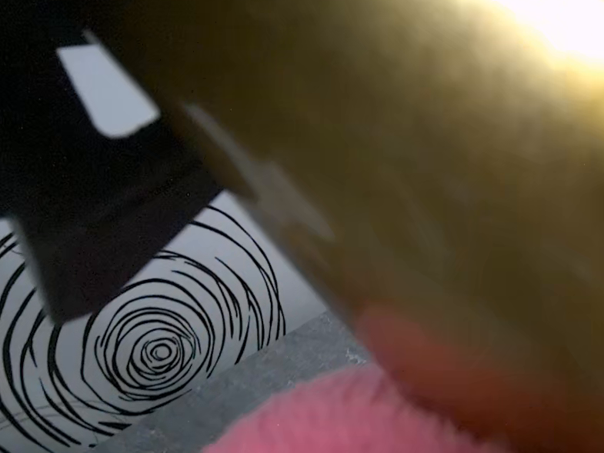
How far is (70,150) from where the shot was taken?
85 millimetres

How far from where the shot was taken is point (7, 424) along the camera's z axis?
0.57 metres

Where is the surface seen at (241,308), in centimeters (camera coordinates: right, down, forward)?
(-6.6, 9.6, 65.8)

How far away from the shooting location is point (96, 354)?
59.6 centimetres

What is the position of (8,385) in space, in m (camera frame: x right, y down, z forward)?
(-0.270, 0.148, 0.565)

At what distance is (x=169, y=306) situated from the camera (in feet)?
2.04

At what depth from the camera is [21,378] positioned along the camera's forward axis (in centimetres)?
56.9

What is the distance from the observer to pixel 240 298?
25.78 inches

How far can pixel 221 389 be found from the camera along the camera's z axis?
554mm

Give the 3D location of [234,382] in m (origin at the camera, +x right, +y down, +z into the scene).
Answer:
(-0.065, 0.154, 0.559)

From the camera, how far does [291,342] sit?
59.2 centimetres

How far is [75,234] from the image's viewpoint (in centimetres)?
8.1
